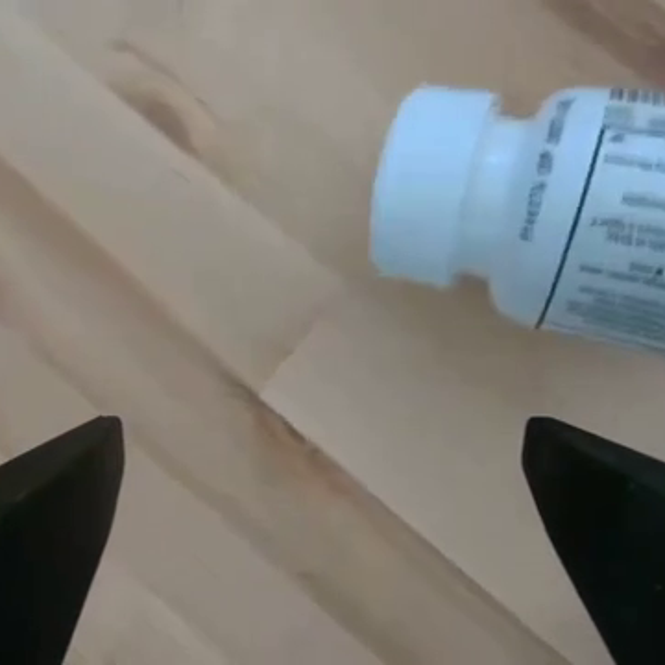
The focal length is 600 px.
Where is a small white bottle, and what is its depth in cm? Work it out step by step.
Position in the image: (654, 215)
Endpoints: (615, 343), (645, 91)
Span in the image = sqrt((645 - 615)**2 + (343 - 91)**2) = 254 px
True span ~ 4.5 cm
Distance from the camera = focal length * true span / span in the image = 600 * 4.5 / 254 = 10.6 cm
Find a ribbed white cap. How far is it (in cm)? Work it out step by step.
Position in the image: (446, 113)
Endpoints: (403, 278), (450, 88)
Span in the image = sqrt((450 - 403)**2 + (278 - 88)**2) = 196 px
True span ~ 3.9 cm
Distance from the camera = focal length * true span / span in the image = 600 * 3.9 / 196 = 11.9 cm
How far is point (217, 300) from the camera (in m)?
0.186
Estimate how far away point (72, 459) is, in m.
0.086
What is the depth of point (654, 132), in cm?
9.9
